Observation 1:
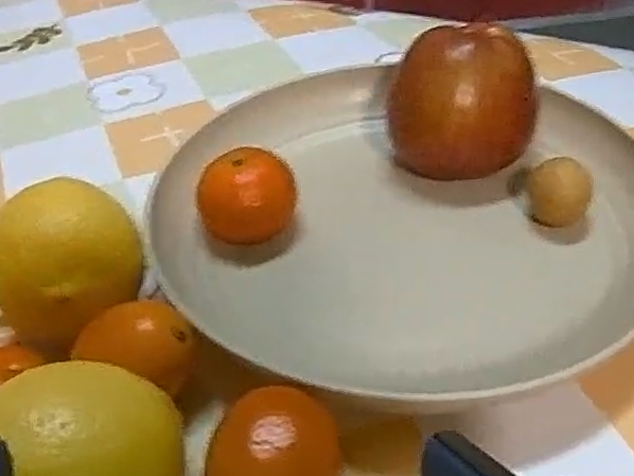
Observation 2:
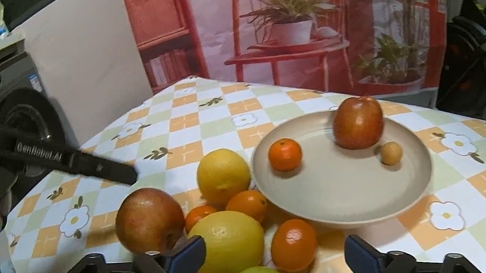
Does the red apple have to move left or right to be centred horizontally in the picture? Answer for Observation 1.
left
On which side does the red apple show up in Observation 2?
right
